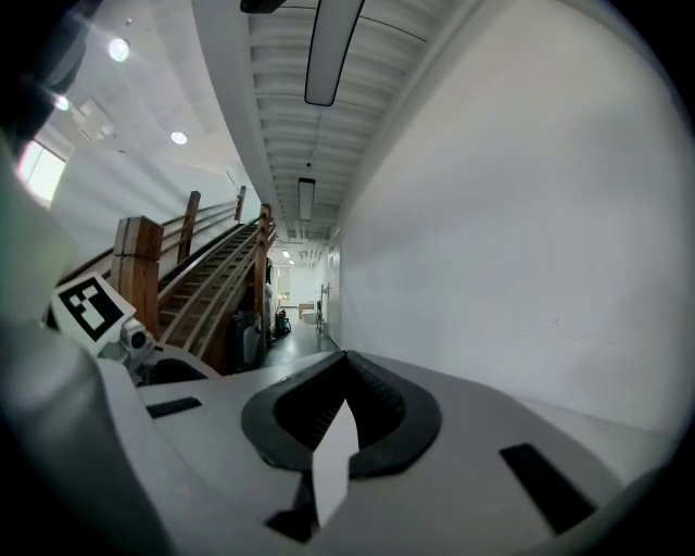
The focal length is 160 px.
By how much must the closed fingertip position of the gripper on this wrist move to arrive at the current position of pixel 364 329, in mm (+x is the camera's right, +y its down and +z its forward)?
(113, 444, 1378)

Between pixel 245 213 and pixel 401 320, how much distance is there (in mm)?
4601

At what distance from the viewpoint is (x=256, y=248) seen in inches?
80.62

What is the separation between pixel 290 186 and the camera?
2.060 meters

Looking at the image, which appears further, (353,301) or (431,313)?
(353,301)

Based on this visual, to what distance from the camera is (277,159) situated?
152.1cm

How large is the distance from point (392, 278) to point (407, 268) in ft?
0.568

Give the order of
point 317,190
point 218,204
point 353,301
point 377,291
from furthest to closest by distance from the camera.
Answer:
point 218,204
point 317,190
point 353,301
point 377,291

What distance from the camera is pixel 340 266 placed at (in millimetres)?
2364

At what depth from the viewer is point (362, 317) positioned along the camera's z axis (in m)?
1.537

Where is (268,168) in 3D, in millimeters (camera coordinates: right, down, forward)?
(-980, -1253, 1591)

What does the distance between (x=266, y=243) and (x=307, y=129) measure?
1.588 meters

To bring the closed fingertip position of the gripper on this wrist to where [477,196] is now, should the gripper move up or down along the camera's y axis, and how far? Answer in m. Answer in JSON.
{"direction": "up", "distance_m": 0.327}

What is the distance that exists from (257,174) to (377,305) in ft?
5.988

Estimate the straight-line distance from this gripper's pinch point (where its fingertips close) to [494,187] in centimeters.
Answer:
62.0

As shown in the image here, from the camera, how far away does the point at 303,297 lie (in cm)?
379.7

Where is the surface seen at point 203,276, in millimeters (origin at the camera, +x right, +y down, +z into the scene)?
(-1913, 0, 1679)

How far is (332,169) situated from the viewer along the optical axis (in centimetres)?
180.0

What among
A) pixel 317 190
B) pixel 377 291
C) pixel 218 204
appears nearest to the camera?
pixel 377 291

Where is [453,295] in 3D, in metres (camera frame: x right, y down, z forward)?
(0.391, 0.076, 0.580)

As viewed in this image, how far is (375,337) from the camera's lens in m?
1.257

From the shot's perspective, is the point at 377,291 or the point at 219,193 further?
the point at 219,193

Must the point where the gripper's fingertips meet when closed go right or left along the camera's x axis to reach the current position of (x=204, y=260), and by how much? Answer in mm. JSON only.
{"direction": "left", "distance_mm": 915}

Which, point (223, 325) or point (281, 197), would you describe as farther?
point (281, 197)

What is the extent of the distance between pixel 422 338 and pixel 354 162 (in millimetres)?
1911

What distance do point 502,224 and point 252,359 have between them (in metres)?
2.332

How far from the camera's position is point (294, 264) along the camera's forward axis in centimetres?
378.4
